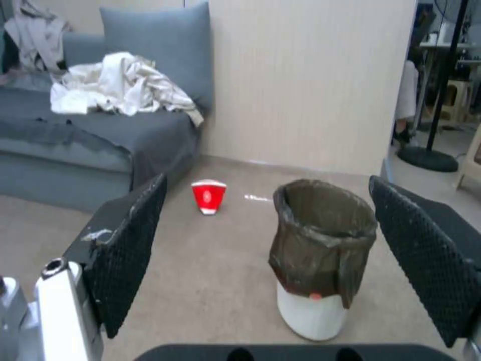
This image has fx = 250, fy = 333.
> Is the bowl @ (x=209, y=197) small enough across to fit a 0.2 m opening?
Yes.
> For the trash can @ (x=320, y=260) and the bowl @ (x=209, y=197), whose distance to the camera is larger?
The bowl.
